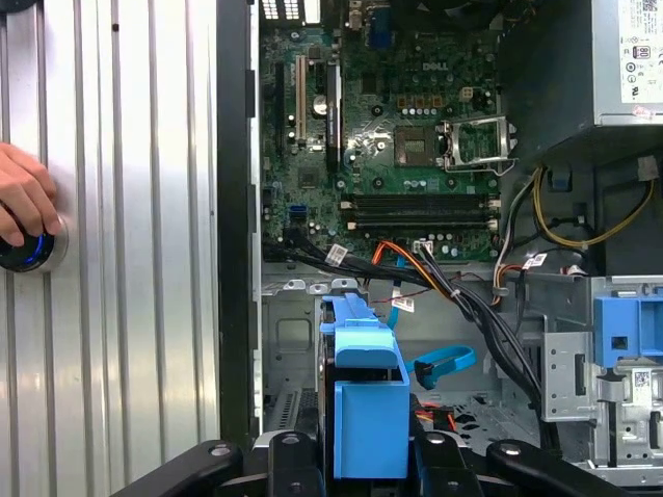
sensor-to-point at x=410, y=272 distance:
373 millimetres
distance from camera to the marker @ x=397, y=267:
can't see any marker
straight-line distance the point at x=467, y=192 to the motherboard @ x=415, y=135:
79 millimetres
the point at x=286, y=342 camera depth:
433 millimetres
